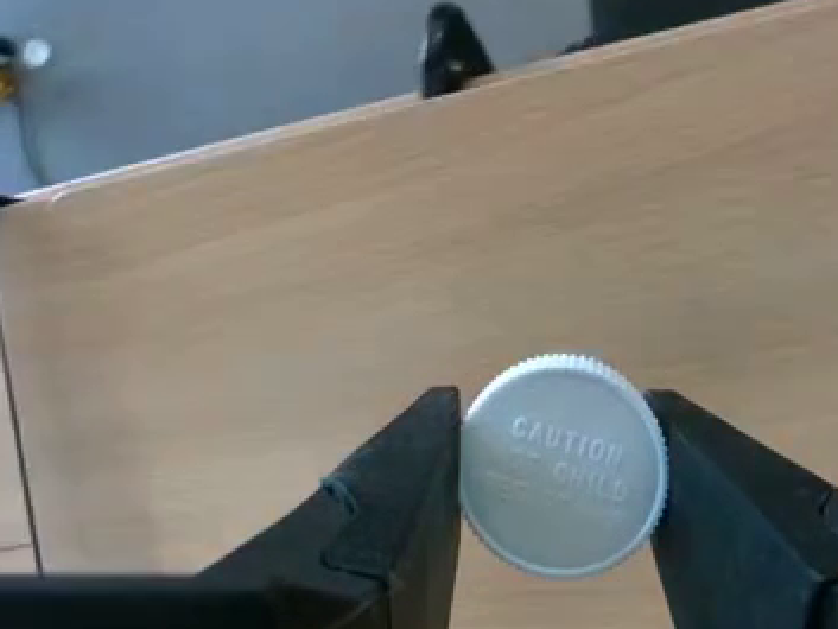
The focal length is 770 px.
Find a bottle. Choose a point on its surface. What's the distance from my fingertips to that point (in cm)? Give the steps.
Where the fingertips would meet: pixel (565, 428), depth ≈ 11.0 cm
Bottle: pixel (559, 464), depth ≈ 9.4 cm
Forward = object depth − fingertip depth = 9.4 − 11.0 = -1.6 cm
Right of the fingertips ≈ -0.2 cm
Down from the fingertips ≈ 0.2 cm
Total distance = √(forward² + right² + down²) = √((-1.6)² + (-0.2)² + 0.2²) = 1.6 cm
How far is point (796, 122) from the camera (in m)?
0.17
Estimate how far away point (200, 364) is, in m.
0.20
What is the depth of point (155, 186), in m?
0.20
